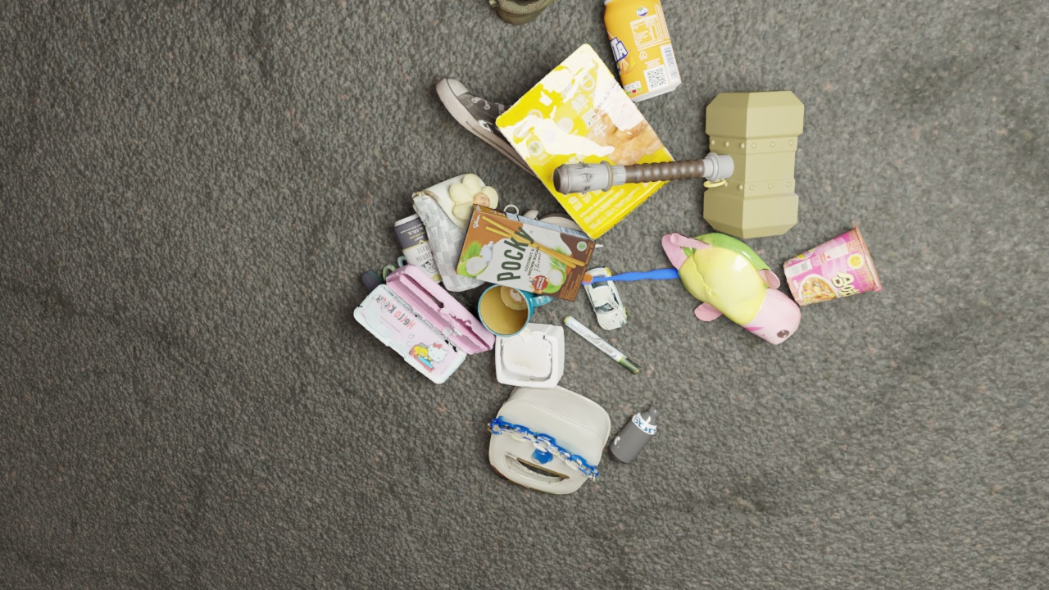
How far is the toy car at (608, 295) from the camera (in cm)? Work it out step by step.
Edge pixels: (593, 268), (616, 328)
Actual size ≈ 10.2 cm
Apparent size = sqrt((616 - 593)^2 + (328 - 268)^2) = 64 px
Focal length ≈ 750 px
Distance from the camera = focal length * actual size / apparent size = 750 * 10.2 / 64 = 119.5 cm
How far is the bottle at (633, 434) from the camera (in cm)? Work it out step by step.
Edge pixels: (655, 409), (615, 459)
Actual size ≈ 10.5 cm
Apparent size = sqrt((655 - 615)^2 + (459 - 409)^2) = 64 px
Distance from the camera = focal length * actual size / apparent size = 750 * 10.5 / 64 = 123.0 cm
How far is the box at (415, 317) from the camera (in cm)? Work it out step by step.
Edge pixels: (364, 273), (463, 360)
Actual size ≈ 21.5 cm
Apparent size = sqrt((463 - 364)^2 + (360 - 273)^2) = 132 px
Distance from the camera = focal length * actual size / apparent size = 750 * 21.5 / 132 = 122.2 cm
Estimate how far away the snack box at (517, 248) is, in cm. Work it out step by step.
Edge pixels: (464, 239), (586, 270)
Actual size ≈ 18.6 cm
Apparent size = sqrt((586 - 464)^2 + (270 - 239)^2) = 126 px
Distance from the camera = focal length * actual size / apparent size = 750 * 18.6 / 126 = 110.7 cm
